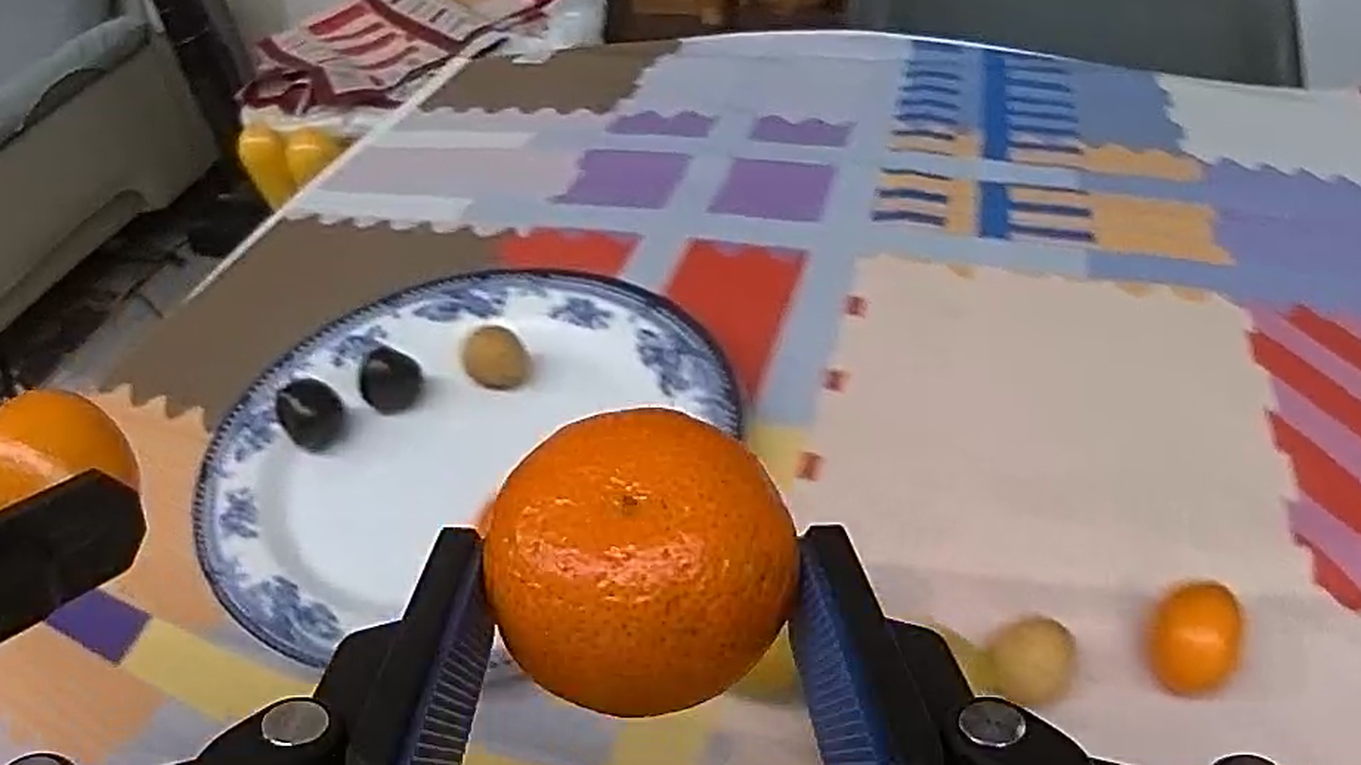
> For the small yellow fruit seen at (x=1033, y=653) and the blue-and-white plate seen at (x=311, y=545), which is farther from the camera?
blue-and-white plate
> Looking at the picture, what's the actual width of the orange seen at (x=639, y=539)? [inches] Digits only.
1.5
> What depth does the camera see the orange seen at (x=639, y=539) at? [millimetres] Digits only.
103
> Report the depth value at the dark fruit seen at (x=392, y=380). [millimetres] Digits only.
365
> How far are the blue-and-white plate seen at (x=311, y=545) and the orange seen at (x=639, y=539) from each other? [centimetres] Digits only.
25.4
